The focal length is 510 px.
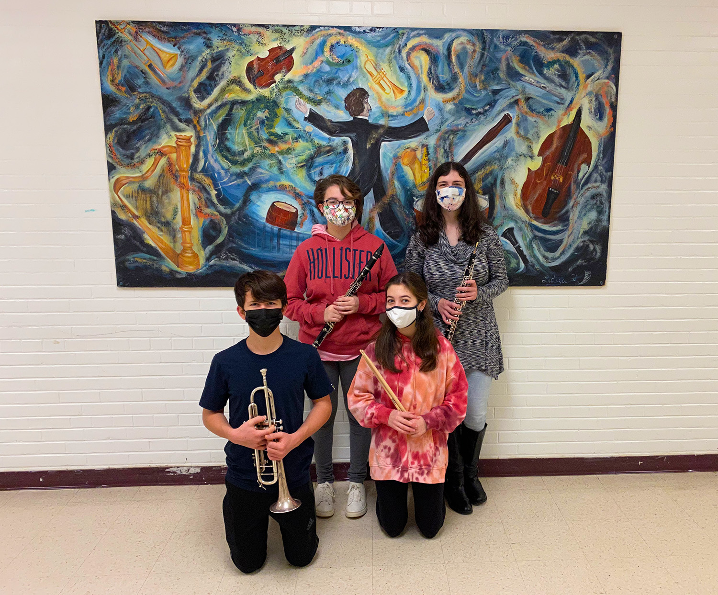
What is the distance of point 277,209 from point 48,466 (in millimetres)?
1822

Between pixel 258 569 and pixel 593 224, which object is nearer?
pixel 258 569

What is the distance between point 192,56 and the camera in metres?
2.45

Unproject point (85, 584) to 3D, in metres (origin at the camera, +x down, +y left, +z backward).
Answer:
(1.12, 1.06, -2.01)

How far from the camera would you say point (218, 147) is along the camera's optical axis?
2516mm

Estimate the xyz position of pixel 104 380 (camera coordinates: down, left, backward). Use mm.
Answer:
(433, 1332, -2688)

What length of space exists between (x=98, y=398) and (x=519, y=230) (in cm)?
236

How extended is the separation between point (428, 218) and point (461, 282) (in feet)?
1.17

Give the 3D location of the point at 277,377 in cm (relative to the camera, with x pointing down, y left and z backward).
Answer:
(31, 32, -199)

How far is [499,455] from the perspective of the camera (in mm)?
2824

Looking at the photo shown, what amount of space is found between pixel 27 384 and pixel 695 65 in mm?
3745

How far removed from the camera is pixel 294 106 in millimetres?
2504

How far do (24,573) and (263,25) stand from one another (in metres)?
2.58

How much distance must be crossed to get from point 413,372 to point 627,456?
1.52 meters

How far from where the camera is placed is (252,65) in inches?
97.1

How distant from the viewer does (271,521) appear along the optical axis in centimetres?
240

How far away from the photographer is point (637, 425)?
2828 mm

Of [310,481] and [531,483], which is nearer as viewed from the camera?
[310,481]

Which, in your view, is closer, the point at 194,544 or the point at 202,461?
the point at 194,544

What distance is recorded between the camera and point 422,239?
248cm

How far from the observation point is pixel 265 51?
2457mm
